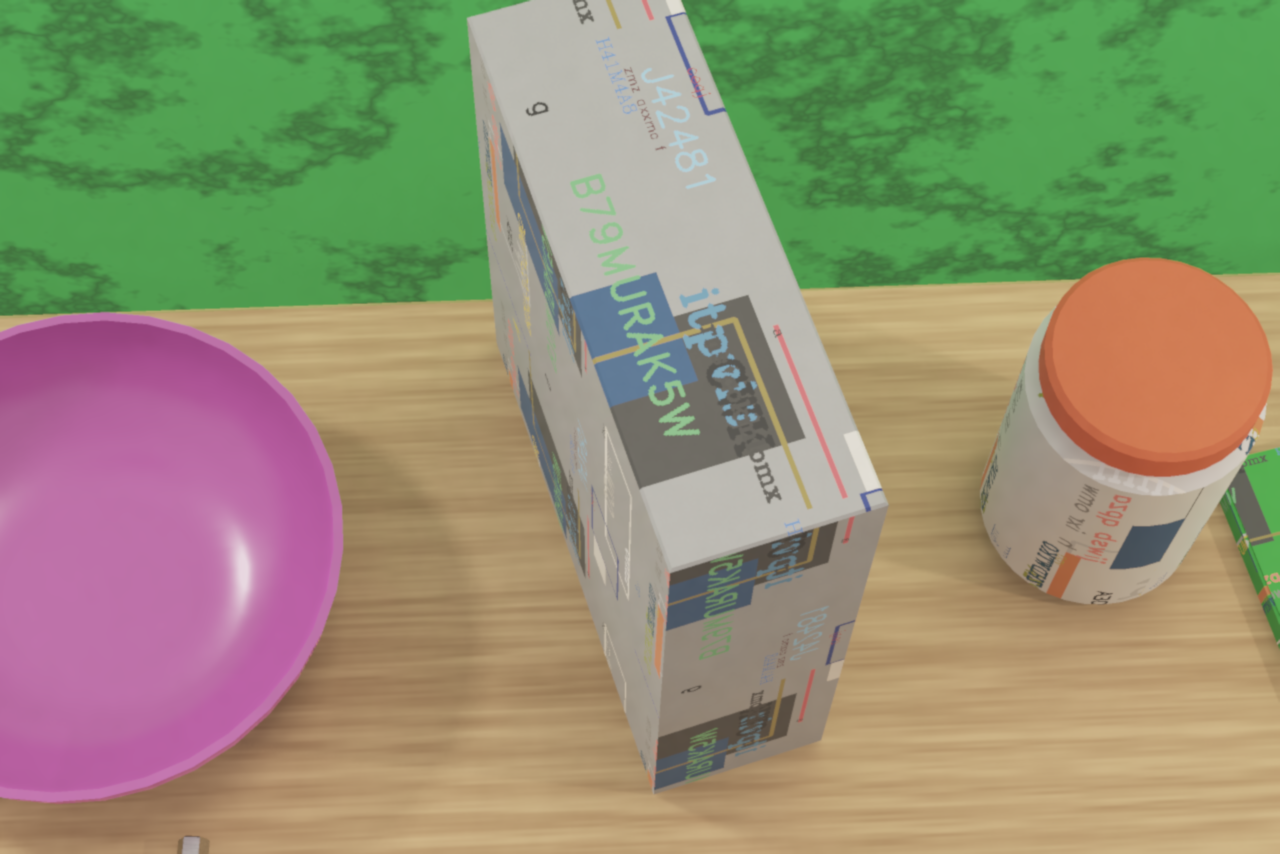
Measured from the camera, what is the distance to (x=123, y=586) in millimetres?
774

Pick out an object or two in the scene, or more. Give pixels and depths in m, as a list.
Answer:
- jar (1125,429): 0.677 m

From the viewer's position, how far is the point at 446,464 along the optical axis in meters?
0.798

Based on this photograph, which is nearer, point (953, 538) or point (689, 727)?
point (689, 727)

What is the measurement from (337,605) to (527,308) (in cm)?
14.0

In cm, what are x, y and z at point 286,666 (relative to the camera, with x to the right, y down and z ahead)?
(-11.2, 7.6, 74.0)

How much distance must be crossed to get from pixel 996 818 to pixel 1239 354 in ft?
0.562

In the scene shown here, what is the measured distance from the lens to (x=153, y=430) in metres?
0.790

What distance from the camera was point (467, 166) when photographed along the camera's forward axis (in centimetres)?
115.1

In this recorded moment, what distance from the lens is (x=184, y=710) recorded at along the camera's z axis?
0.751m

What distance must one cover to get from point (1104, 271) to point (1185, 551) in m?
0.113

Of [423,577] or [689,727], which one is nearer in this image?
[689,727]

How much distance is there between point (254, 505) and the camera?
0.780 metres

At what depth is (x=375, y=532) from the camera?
78.7 centimetres

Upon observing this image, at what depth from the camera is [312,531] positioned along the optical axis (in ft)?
2.499

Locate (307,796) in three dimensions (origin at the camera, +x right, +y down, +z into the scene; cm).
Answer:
(-10.7, 11.9, 74.9)

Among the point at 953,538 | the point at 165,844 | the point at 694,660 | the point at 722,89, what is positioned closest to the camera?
the point at 694,660

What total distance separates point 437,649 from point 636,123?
22.3 cm
